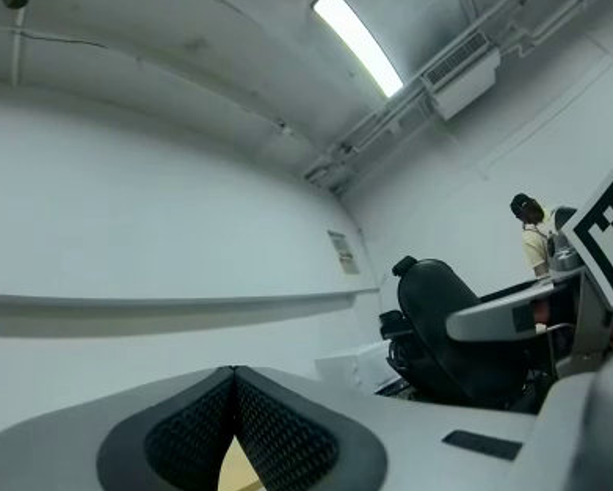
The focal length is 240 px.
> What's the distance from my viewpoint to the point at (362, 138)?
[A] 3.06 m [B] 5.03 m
A
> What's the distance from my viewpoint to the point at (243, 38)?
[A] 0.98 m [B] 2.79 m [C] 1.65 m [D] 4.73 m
C
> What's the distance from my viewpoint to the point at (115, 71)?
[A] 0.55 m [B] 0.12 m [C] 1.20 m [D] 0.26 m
C
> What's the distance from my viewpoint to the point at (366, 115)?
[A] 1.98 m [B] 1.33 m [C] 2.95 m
C
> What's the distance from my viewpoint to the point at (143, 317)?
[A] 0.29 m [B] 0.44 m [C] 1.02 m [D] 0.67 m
C
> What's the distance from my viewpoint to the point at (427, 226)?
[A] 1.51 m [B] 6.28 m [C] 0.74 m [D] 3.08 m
D
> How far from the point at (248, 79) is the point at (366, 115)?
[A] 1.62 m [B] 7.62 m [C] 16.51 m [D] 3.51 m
A
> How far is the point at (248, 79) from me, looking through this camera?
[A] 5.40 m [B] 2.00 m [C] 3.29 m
B
